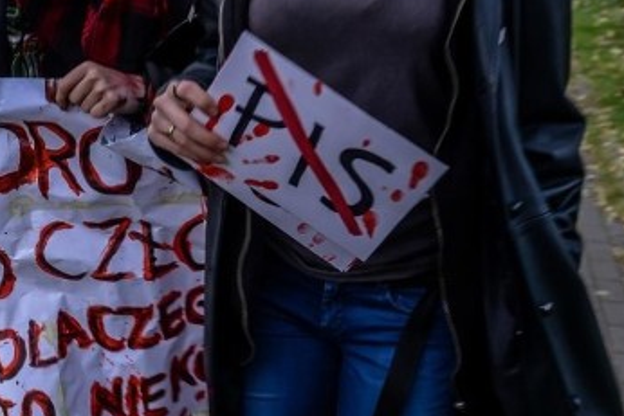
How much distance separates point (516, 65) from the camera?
6.38 feet

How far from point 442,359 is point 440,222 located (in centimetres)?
25

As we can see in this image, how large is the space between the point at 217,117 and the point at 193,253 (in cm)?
70

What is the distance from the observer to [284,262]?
2.15 meters

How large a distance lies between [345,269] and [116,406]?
0.83m

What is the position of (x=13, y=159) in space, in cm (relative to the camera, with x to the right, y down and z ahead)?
(-64, -10, 246)

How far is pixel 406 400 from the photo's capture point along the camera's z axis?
2.08 meters

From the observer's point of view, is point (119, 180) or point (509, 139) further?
point (119, 180)

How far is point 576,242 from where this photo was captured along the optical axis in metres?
2.09

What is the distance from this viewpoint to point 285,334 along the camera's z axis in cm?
215

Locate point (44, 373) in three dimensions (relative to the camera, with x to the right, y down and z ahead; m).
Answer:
(-0.58, 0.36, 2.51)

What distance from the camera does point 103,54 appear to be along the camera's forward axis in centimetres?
240

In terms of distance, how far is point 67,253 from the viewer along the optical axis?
250cm

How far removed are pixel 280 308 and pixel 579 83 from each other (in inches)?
332

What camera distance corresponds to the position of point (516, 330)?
1.97 m

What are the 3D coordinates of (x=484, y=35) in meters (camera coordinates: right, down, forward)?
(0.27, -0.27, 1.87)

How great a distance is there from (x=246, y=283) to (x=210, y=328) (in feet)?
0.35

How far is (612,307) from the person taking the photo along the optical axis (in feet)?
17.6

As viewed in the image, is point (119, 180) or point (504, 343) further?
point (119, 180)

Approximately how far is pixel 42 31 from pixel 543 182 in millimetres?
1113

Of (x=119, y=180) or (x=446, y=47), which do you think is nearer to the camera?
(x=446, y=47)
